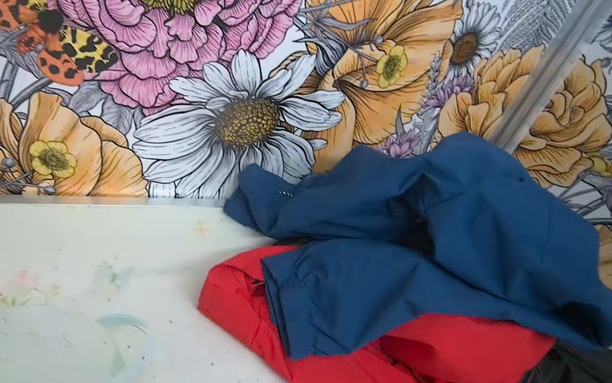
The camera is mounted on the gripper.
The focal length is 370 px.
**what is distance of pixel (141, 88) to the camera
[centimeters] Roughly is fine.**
I'd say 48cm.

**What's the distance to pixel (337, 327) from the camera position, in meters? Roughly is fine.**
That's 0.38m.

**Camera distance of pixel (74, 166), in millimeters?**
Around 501mm.

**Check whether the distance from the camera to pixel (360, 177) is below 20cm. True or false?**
false

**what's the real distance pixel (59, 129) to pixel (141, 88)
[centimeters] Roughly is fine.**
Close to 12cm.

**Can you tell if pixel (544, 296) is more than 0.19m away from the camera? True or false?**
true

